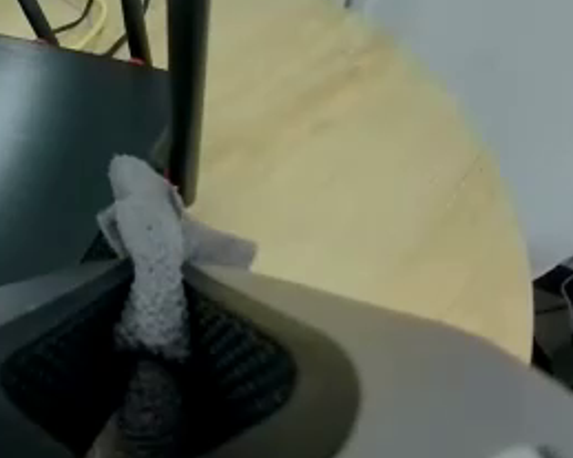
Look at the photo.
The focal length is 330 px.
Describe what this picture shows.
A gripper with dark textured pads holds a fuzzy grey cloth above a round light-wood tabletop, beside a dark device with black antenna-like rods.

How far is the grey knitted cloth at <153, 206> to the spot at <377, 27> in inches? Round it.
11 inches.

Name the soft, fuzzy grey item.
It is a piece of grey cloth.

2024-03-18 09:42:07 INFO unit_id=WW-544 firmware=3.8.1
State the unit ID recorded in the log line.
The unit ID is WW-544.

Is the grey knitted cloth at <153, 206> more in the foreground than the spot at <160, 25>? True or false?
True.

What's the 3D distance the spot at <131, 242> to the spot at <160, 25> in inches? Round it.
9 inches.

